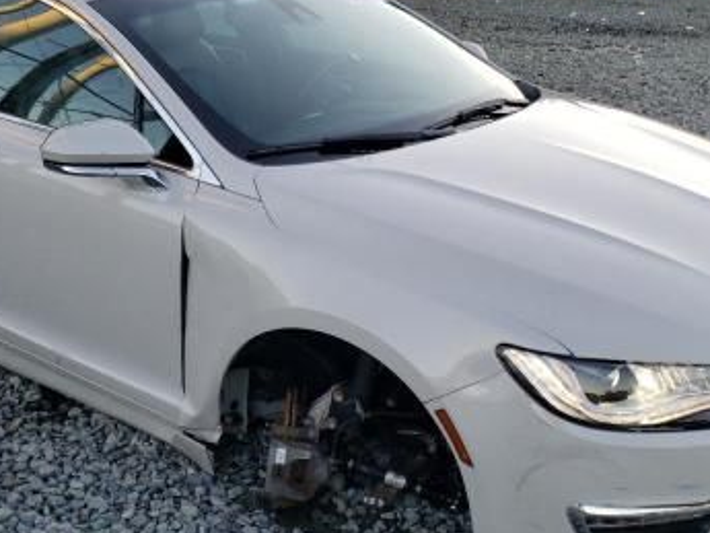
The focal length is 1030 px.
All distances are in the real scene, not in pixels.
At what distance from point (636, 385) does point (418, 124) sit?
1242 mm

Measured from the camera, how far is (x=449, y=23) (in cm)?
1956

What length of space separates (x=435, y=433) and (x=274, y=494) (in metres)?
0.53

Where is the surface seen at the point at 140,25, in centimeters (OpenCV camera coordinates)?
(-66, -74, 315)

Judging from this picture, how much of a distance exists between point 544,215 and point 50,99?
1581 mm

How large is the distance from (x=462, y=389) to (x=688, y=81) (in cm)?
1060

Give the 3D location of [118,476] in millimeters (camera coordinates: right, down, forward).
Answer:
(-758, 672, 3256)

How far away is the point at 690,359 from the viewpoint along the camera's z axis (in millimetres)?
2360

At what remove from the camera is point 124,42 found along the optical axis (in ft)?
10.1

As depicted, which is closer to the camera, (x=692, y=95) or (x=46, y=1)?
(x=46, y=1)

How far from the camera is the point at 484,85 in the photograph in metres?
3.75

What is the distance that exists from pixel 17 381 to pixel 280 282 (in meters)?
1.69

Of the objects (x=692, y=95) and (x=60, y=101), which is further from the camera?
(x=692, y=95)

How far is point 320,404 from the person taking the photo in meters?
2.85

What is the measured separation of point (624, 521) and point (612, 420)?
253 mm

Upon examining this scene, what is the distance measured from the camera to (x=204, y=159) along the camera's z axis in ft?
9.34

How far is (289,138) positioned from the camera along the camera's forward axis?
9.79 feet

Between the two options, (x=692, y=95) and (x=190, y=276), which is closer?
(x=190, y=276)

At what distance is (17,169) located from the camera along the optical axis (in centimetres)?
319

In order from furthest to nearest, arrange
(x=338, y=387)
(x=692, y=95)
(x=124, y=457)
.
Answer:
(x=692, y=95) > (x=124, y=457) > (x=338, y=387)

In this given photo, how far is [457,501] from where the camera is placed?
2862 mm

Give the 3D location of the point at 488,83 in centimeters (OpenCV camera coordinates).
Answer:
(49, -67, 379)

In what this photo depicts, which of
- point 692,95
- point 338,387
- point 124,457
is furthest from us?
point 692,95
